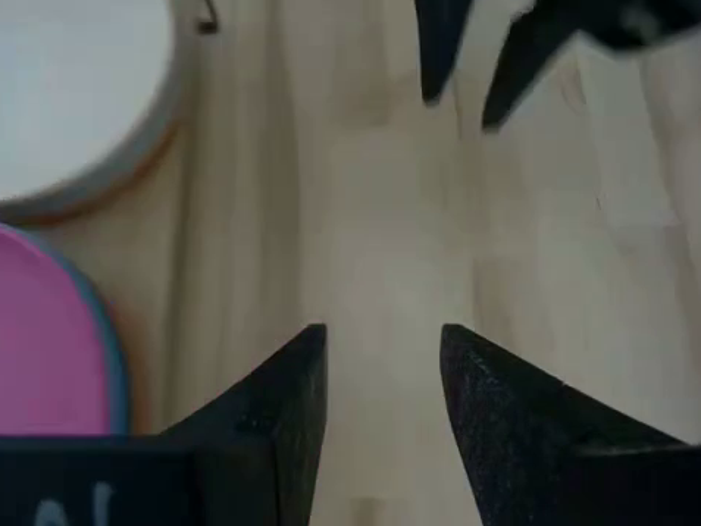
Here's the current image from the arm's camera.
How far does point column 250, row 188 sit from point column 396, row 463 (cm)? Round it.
20 cm

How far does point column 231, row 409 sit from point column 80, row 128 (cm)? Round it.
28 cm

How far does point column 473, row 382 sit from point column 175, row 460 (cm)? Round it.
6 cm

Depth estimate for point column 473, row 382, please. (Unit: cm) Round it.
8 cm

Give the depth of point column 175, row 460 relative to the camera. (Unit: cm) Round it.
3 cm

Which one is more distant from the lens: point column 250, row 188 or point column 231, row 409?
point column 250, row 188

